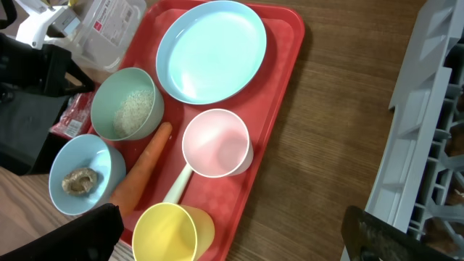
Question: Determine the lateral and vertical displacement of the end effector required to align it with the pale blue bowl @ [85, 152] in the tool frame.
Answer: To center the pale blue bowl @ [85, 152] on the tool axis, the gripper moves 239 mm left and 123 mm down.

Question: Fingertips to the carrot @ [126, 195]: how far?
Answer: Around 277 mm to the carrot @ [126, 195].

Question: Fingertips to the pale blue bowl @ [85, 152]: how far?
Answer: Around 376 mm to the pale blue bowl @ [85, 152].

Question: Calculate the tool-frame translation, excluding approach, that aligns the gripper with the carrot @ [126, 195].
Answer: In the tool frame, pointing the fingers straight at the carrot @ [126, 195] calls for a shift of 145 mm left and 147 mm down.

